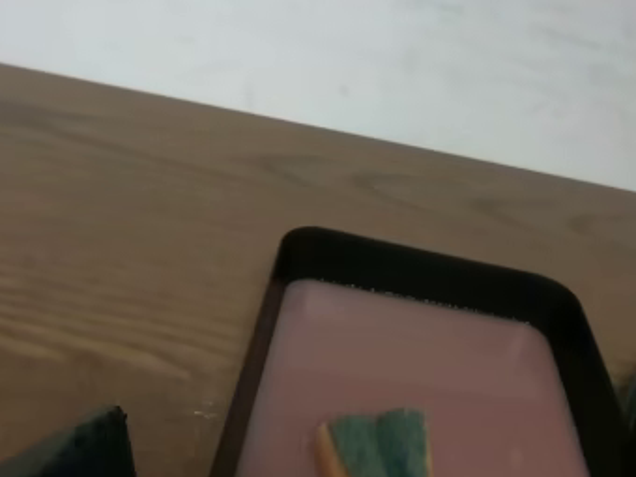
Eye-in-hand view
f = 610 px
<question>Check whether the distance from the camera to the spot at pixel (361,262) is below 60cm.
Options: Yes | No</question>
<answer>Yes</answer>
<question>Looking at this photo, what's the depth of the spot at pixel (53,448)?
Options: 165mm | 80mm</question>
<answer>80mm</answer>
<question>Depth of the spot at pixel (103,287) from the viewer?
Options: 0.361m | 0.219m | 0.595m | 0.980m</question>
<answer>0.361m</answer>
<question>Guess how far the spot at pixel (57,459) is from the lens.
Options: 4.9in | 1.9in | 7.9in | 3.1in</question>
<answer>3.1in</answer>
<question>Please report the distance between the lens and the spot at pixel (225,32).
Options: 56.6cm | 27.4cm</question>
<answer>56.6cm</answer>
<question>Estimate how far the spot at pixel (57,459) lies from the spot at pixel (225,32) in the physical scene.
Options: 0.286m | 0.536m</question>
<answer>0.536m</answer>
